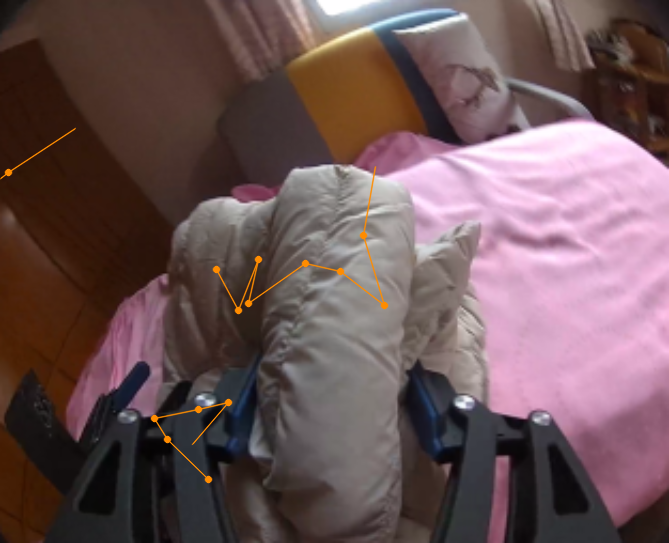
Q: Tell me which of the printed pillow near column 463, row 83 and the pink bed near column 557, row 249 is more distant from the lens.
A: The printed pillow sits farther back.
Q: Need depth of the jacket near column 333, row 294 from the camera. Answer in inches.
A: 3.7 inches or so.
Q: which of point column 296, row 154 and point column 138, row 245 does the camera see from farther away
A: That's point column 138, row 245.
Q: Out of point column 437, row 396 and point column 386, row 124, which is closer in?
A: Should be point column 437, row 396.
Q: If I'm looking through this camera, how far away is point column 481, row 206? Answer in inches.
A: Somewhere near 12.9 inches.
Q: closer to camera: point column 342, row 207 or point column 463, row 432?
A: Point column 463, row 432 is closer to the camera.
